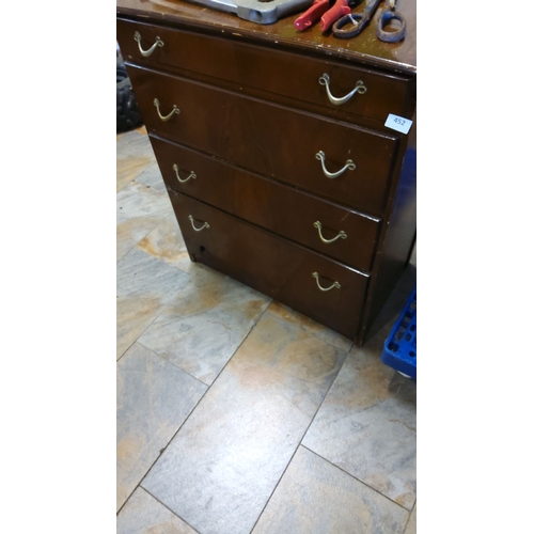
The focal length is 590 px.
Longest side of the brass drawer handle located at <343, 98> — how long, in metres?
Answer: 0.1 metres
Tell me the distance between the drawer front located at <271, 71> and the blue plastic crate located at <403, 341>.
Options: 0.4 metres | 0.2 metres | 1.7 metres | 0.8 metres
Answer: 0.8 metres
